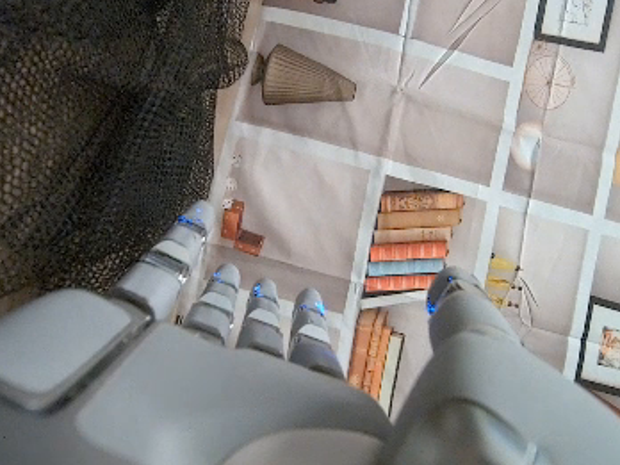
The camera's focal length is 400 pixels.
### Along the viewing direction, how far away is pixel x=567, y=22? Reply in plain English.
Along the camera's viewing axis, pixel x=567, y=22 is 56.2 centimeters out.

### Pixel x=567, y=22 and pixel x=353, y=285: distance? Reply in plain English.
Pixel x=567, y=22 and pixel x=353, y=285 are 42.8 centimeters apart.

### Along the viewing direction, how far away is pixel x=428, y=40? Reply in plain English.
Pixel x=428, y=40 has a depth from the camera of 54.4 centimeters.

### So how far away from us is pixel x=588, y=2 in this picture? Reply in plain English.
Pixel x=588, y=2 is at a depth of 56.6 centimeters.

### How far is it from pixel x=473, y=114 over to pixel x=530, y=70? Reply in plain English.
Measured point to point, pixel x=473, y=114 and pixel x=530, y=70 are 9.4 centimeters apart.

### From where this photo was taken, how far away is pixel x=473, y=114? Reply in plain English.
Looking through the camera, pixel x=473, y=114 is about 54.2 centimeters away.

### Please tell me the depth of pixel x=530, y=70 as seen from the camera. Reply in plain English.
The depth at pixel x=530, y=70 is 55.3 centimeters.

### What distance separates pixel x=428, y=40 from pixel x=588, y=2? Reply in plain English.
The direct distance between pixel x=428, y=40 and pixel x=588, y=2 works out to 21.9 centimeters.

